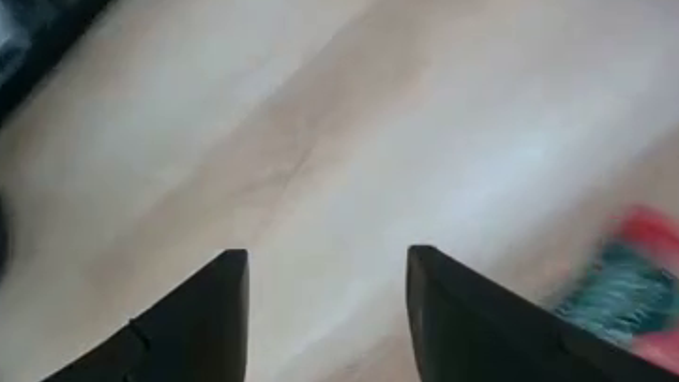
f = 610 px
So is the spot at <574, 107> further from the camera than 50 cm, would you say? No.
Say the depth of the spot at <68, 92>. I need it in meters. Looks like 0.277 m.
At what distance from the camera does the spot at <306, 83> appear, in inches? Estimated at 9.3 in.
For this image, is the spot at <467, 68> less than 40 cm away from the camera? Yes.
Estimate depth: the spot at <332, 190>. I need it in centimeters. 22.7 cm from the camera.
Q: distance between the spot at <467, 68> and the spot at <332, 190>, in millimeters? Roughly 64 mm in a straight line.
